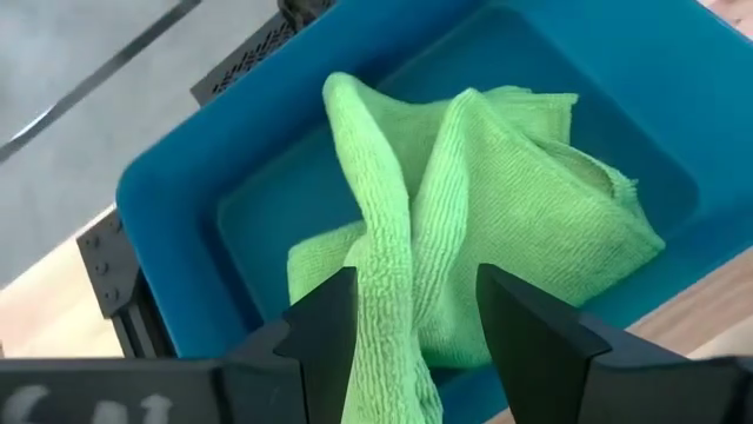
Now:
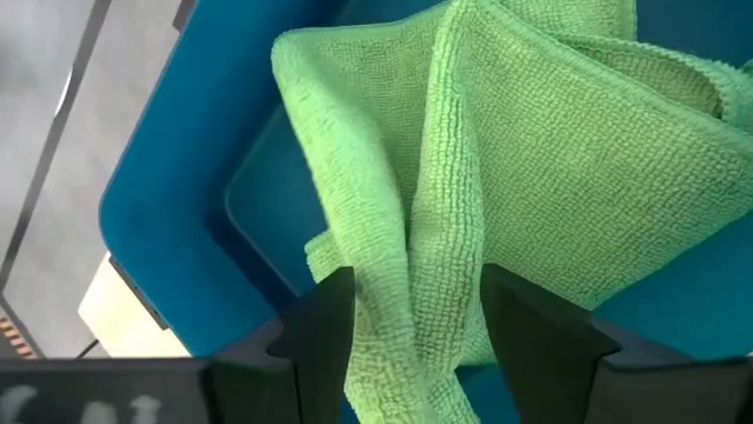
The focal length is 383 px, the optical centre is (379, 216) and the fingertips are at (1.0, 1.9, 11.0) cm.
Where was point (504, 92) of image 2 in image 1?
[481, 158]
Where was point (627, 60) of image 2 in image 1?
[562, 157]
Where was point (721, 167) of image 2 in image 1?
[613, 229]
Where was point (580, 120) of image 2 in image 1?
[529, 186]
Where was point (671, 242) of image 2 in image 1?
[579, 281]
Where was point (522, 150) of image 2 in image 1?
[487, 199]
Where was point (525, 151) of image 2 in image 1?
[489, 200]
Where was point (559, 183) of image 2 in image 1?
[509, 226]
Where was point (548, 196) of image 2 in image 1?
[501, 234]
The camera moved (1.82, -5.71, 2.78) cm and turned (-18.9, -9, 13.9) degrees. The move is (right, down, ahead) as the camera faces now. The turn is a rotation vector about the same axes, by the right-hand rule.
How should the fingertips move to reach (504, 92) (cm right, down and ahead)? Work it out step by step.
Same point in image 1: (481, 158)
Lens distortion: small
Corrected for the turn = (481, 158) rotated by (18.9, 9, -13.9) degrees = (529, -28)
Disparity in y = -28 − 92 = -120 px
Pixels from centre = -28 − 216 = -244 px
Depth = (focal length × move down − pixels from centre × move ahead) ÷ disparity = (383 × (-5.71) − (-244) × 2.78) ÷ (-120) = (-2186.93 − (-678.32)) ÷ (-120) = -1508.61 ÷ (-120) = 12.6 cm
Right of the camera = (x − centre x) × depth ÷ focal length = (504 − 379) × 12.6 ÷ 383 = 4.1 cm
Down from the camera = (y − centre y) × depth ÷ focal length = (92 − 216) × 12.6 ÷ 383 = -4.1 cm
From the fingertips = (right, down, depth) − fingertips = (4.1, -4.1, 12.6) − (1.0, 1.9, 11.0) = (3.1, -6.0, 1.6) cm
Between the fingers? no
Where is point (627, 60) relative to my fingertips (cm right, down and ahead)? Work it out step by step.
Same point in image 1: (562, 157)
Lens distortion: small
Corrected for the turn = (562, 157) rotated by (18.9, 9, -13.9) degrees = (634, -63)
Disparity in y = -63 − 60 = -123 px
Pixels from centre = -63 − 216 = -279 px
Depth = (focal length × move down − pixels from centre × move ahead) ÷ disparity = (383 × (-5.71) − (-279) × 2.78) ÷ (-123) = (-2186.93 − (-775.62)) ÷ (-123) = -1411.31 ÷ (-123) = 11.5 cm
Right of the camera ≈ 7.6 cm
Down from the camera ≈ -4.7 cm
From the fingertips = (right, down, depth) − fingertips = (7.6, -4.7, 11.5) − (1.0, 1.9, 11.0) = (6.6, -6.6, 0.5) cm
Between the fingers? no
